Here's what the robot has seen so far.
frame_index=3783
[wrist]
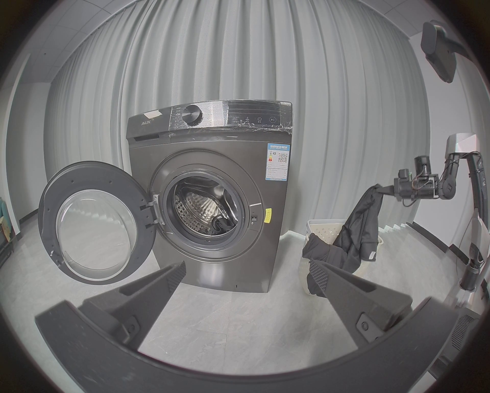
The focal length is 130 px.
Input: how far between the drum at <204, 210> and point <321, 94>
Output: 1101 millimetres.
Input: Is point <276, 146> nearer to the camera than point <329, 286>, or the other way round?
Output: Point <329, 286>.
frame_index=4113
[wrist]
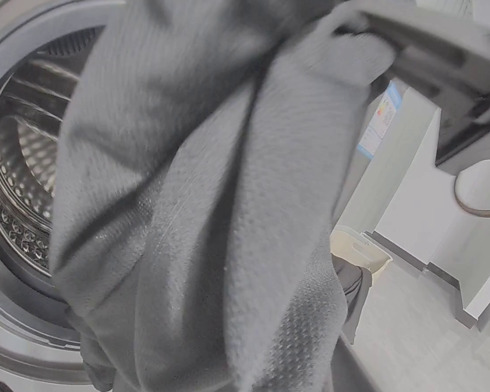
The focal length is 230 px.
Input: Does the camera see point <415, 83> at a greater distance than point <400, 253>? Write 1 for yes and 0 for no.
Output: 0
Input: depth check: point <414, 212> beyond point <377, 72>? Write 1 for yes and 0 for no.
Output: 1
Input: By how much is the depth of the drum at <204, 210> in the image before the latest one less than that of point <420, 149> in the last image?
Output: 1308 millimetres.
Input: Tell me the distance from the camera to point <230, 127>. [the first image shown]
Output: 357 millimetres.
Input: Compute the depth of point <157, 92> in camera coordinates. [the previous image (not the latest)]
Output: 730 millimetres.
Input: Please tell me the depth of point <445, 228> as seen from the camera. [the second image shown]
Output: 1687 millimetres.
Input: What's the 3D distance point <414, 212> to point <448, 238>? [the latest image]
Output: 481 millimetres.
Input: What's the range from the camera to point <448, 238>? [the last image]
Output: 1726 millimetres.
